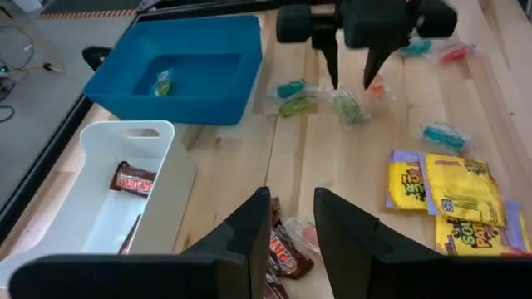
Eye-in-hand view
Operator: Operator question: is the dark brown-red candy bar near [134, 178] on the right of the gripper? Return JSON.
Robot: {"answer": false}
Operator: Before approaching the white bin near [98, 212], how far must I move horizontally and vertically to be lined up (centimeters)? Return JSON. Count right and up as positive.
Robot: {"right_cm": -23.9, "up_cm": -14.3}
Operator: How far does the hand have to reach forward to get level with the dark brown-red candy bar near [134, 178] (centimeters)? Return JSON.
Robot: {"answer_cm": 22.0}
